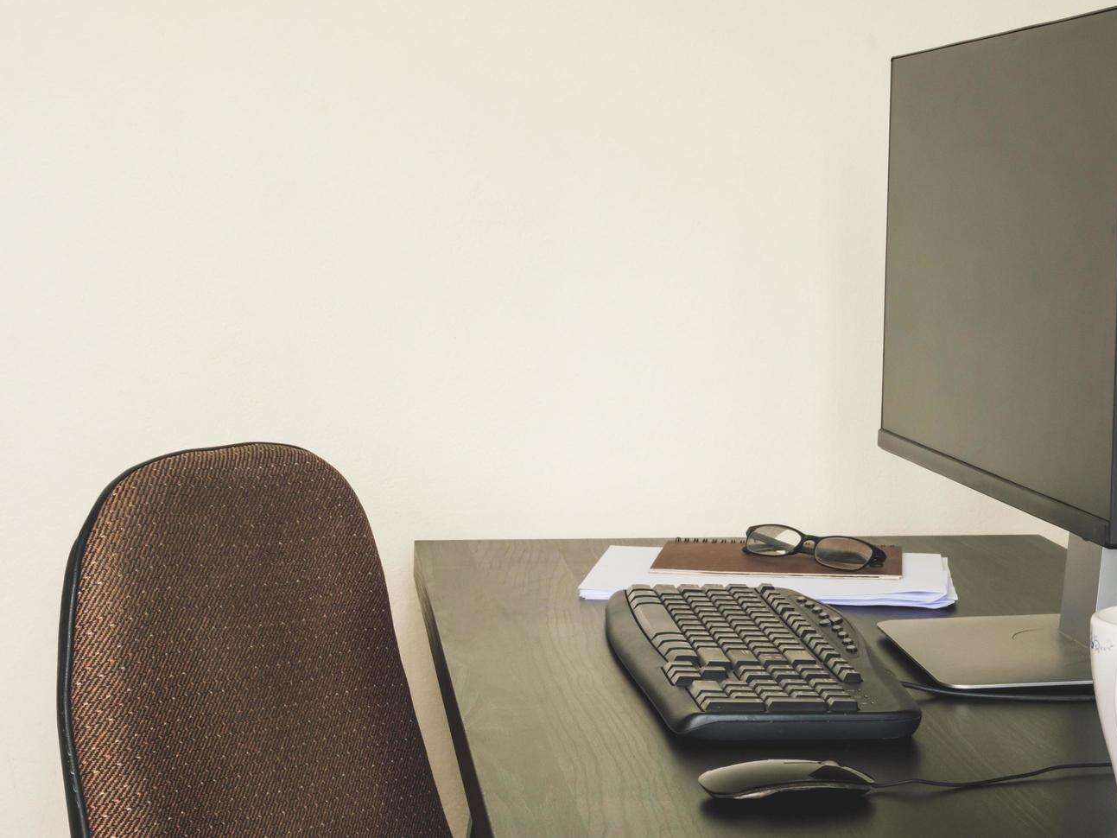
<question>Tell me: the spiral notebook or the monitor stand at pixel column 1083, row 575, which is nearer the camera?
(A) the spiral notebook
(B) the monitor stand</question>
<answer>B</answer>
<question>How far is the black keyboard from me, looking through this camera?
(A) 1.17 metres
(B) 0.75 metres</question>
<answer>A</answer>
<question>From the image, estimate how long the spiral notebook really is.
(A) 0.20 metres
(B) 0.06 metres
(C) 0.11 metres
(D) 0.03 metres</question>
<answer>A</answer>
